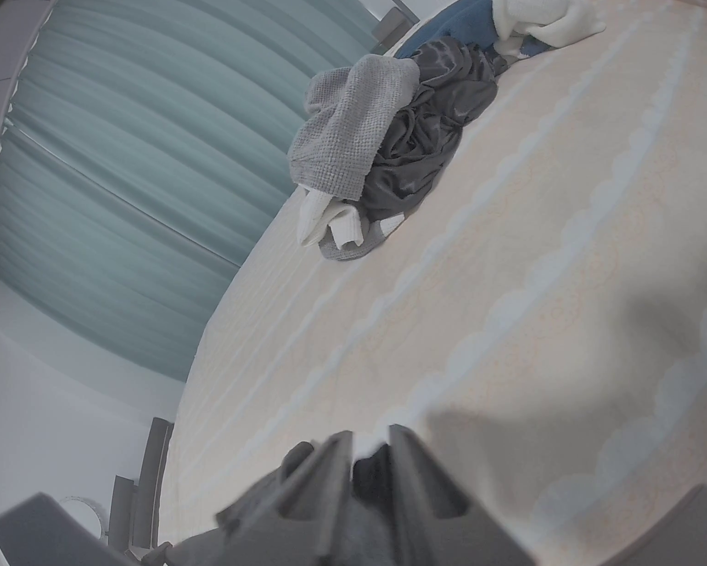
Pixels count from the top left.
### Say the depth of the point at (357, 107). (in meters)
0.171 meters.

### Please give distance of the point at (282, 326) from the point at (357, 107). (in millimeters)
266 millimeters.

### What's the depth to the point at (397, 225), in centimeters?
21.6 centimeters.

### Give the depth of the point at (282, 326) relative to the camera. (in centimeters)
31.4 centimeters.

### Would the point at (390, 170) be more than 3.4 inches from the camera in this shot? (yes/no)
Yes.

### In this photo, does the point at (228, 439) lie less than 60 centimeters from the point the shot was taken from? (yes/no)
Yes.

